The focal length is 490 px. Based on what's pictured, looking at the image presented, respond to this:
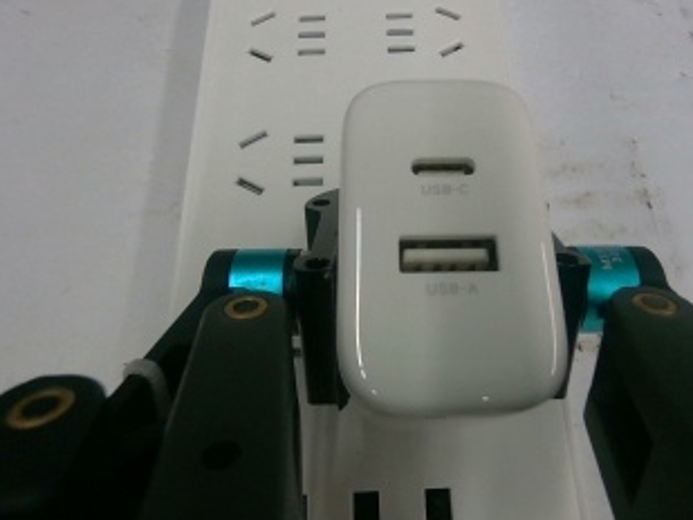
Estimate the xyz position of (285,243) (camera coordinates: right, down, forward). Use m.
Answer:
(-0.014, -0.004, 0.115)

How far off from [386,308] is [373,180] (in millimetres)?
21

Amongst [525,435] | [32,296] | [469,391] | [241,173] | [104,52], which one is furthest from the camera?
[104,52]

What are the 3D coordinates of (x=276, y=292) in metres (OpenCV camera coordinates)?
(-0.012, 0.006, 0.087)

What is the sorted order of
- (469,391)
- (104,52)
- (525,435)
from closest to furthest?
(469,391) < (525,435) < (104,52)

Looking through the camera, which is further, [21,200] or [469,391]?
[21,200]

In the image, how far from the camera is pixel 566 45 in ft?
0.56

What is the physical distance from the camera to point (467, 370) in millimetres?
67

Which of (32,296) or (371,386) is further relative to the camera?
(32,296)

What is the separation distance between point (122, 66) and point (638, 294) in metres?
0.18

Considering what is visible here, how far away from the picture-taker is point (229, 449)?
0.05 metres

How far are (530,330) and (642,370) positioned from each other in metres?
0.01

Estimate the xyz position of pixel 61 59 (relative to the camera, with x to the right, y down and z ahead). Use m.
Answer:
(-0.101, -0.072, 0.181)

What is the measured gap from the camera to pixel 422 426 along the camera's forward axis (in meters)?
0.10

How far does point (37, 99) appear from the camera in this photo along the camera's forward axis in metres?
0.17

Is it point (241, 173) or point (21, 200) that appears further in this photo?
point (21, 200)

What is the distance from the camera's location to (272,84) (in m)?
0.13

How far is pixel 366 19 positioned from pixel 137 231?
0.305ft

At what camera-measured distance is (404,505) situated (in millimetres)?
93

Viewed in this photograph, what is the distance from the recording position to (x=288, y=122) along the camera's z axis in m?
0.13

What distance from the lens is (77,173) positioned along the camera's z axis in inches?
6.38

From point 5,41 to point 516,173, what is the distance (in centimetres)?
19.5

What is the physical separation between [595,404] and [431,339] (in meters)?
0.03
